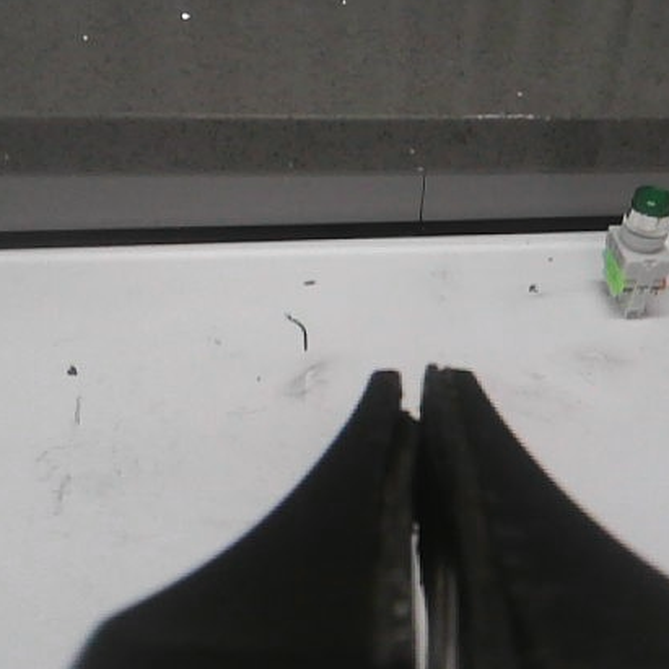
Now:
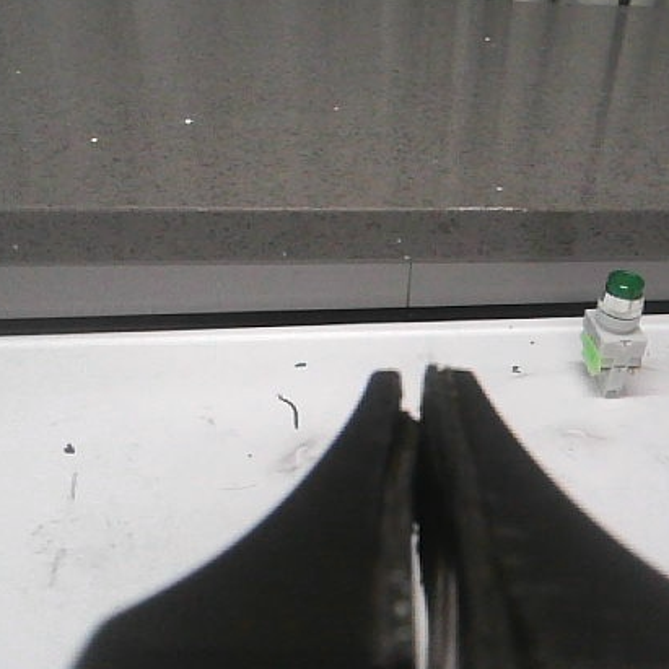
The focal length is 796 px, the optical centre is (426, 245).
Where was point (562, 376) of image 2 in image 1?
[581, 296]
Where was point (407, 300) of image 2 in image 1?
[420, 213]
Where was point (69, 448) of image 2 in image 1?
[72, 370]
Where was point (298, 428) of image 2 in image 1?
[308, 350]
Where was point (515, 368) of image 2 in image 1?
[532, 287]
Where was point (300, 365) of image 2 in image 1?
[309, 283]
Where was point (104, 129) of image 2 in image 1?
[96, 25]
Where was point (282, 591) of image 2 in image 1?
on the gripper
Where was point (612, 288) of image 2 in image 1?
[639, 205]
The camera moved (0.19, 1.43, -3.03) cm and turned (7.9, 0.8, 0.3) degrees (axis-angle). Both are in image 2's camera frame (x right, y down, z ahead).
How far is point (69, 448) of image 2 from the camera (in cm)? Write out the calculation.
Same point in image 1: (72, 370)
Lens distortion: small
With the camera's turn undone = (72, 370) rotated by (-7.9, -0.8, -0.3) degrees = (48, 489)
Disparity in y = 489 − 448 = 41 px
Pixels from centre = 489 − 245 = 244 px
Depth = (focal length × move down − pixels from centre × move ahead) / disparity = (796 × 1.43 − 244 × (-3.03)) / 41 = (1138.28 − (-739.32)) / 41 = 1877.6 / 41 = 45.8 cm
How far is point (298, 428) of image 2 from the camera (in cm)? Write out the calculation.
Same point in image 1: (308, 350)
Lens distortion: small
With the camera's turn undone = (308, 350) rotated by (-7.9, -0.8, -0.3) degrees = (294, 466)
Disparity in y = 466 − 428 = 38 px
Pixels from centre = 466 − 245 = 221 px
Depth = (focal length × move down − pixels from centre × move ahead) / disparity = (796 × 1.43 − 221 × (-3.03)) / 38 = (1138.28 − (-669.63)) / 38 = 1807.91 / 38 = 47.6 cm
